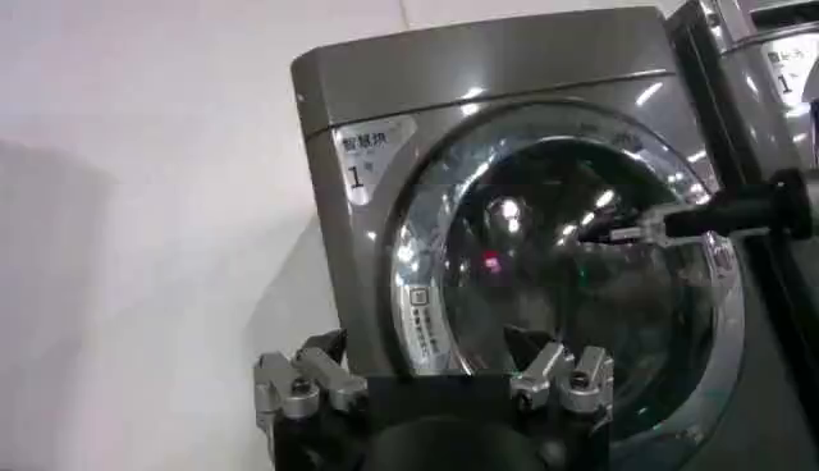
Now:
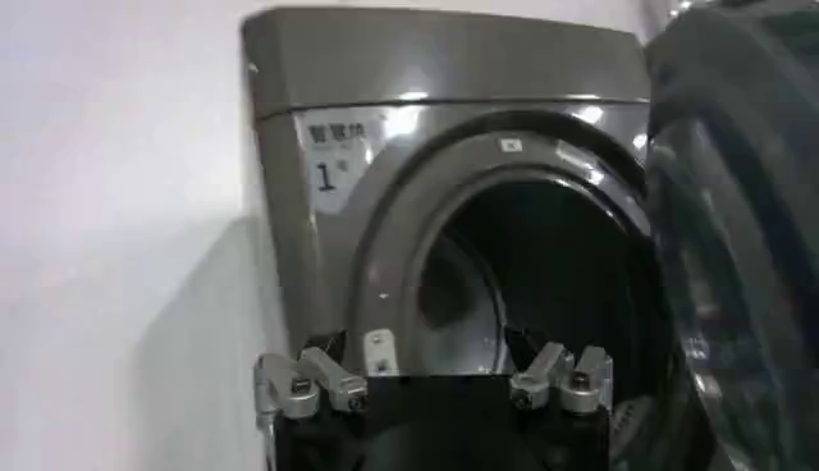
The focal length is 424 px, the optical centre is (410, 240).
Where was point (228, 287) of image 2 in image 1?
[316, 270]
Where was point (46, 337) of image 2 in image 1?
[187, 313]
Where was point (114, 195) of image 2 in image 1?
[224, 199]
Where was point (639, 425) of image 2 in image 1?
[657, 381]
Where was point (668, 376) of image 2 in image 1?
[688, 337]
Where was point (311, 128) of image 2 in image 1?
[344, 140]
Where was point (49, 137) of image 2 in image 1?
[177, 158]
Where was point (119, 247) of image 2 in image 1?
[231, 241]
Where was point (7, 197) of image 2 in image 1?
[153, 207]
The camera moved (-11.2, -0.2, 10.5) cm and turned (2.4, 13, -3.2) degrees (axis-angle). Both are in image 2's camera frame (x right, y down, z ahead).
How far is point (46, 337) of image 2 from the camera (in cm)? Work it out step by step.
In image 1: (187, 313)
Lens distortion: small
Without the rotation = (187, 313) rotated by (-2.4, -13, 3.2) degrees = (37, 328)
Parallax in x = 37 - 46 = -9 px, too small to triangulate
Depth by eye ≈ 99.9 cm
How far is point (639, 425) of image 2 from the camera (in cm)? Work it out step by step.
In image 1: (657, 381)
Lens distortion: small
Without the rotation = (657, 381) rotated by (-2.4, -13, 3.2) degrees = (536, 397)
Parallax in x = 536 - 639 = -103 px
Pixels from centre = 536 - 410 = 126 px
Depth = (focal length × move right - pixels from centre × move ahead) / parallax = (424 × (-11.2) - 126 × 10.5) / (-103) = (-4748.8 - 1323) / (-103) = -6071.8 / (-103) = 58.9 cm
